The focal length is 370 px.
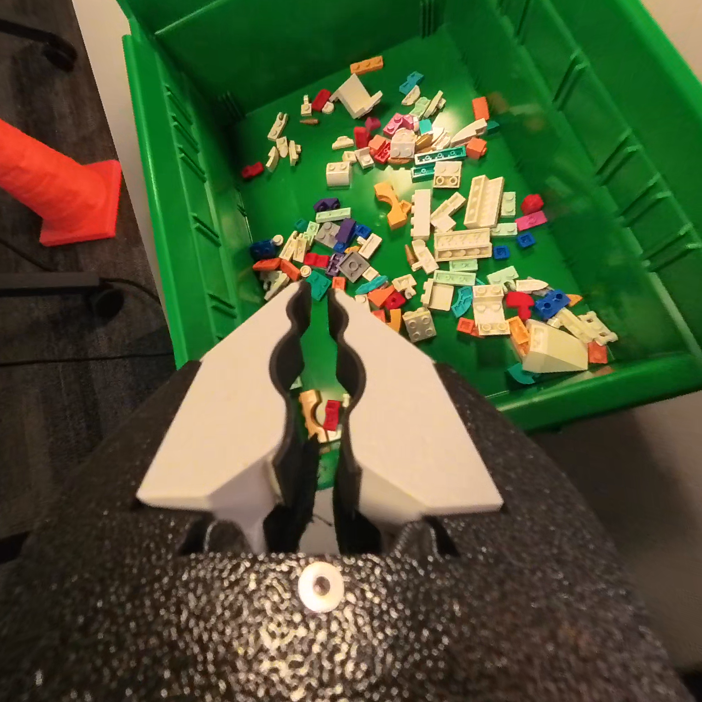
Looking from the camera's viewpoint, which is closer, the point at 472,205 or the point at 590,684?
the point at 590,684

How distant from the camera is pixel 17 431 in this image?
3.678ft

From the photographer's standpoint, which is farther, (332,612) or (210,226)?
(210,226)

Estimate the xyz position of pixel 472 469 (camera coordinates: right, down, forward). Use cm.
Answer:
(2.2, 2.2, 7.4)

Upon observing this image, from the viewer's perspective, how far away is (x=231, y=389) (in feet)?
0.281

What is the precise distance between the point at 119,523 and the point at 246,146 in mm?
292

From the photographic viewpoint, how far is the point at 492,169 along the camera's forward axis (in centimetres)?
24.4

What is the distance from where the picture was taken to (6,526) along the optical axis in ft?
3.533

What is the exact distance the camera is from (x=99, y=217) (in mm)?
1173

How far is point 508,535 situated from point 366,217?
22.4 centimetres

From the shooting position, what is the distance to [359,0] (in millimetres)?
232

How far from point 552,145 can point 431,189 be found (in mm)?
69

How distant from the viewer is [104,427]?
42.55 inches

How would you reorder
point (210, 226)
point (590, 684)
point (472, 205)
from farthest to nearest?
1. point (472, 205)
2. point (210, 226)
3. point (590, 684)

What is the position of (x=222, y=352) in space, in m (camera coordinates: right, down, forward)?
(-0.035, 0.000, 0.096)

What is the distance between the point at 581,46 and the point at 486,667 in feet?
0.744

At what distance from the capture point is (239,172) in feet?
0.898

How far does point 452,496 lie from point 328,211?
222mm

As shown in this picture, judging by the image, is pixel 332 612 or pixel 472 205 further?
pixel 472 205

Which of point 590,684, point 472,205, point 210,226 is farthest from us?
point 472,205

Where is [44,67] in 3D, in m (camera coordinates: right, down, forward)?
(-1.256, -1.166, 1.346)

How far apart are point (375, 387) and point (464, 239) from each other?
17.3 cm

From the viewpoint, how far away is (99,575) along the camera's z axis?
53 millimetres
